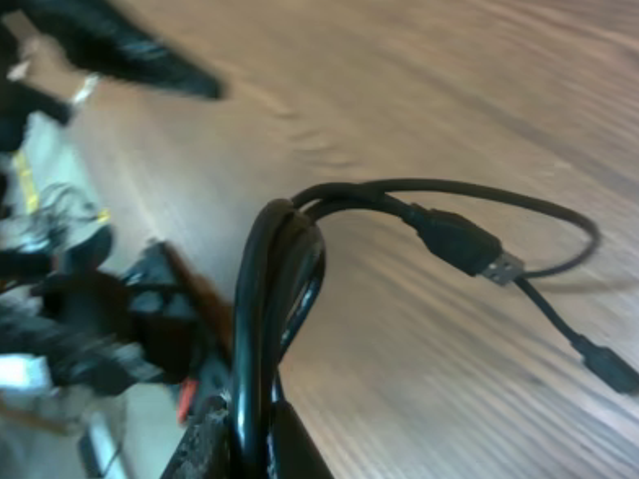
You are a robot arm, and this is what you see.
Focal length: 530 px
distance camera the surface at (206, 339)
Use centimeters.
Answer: The surface at (206, 339) sits 46.7 centimeters from the camera.
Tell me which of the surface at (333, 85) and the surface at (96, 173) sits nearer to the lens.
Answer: Of the surface at (333, 85) and the surface at (96, 173), the camera is closer to the surface at (333, 85).
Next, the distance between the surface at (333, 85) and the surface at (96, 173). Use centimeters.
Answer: The segment joining the surface at (333, 85) and the surface at (96, 173) has a length of 41.7 centimeters.
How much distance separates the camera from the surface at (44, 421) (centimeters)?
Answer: The distance between the lens and the surface at (44, 421) is 181.6 centimeters.
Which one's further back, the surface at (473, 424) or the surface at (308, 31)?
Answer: Between the surface at (473, 424) and the surface at (308, 31), the greater distance from the camera belongs to the surface at (308, 31).
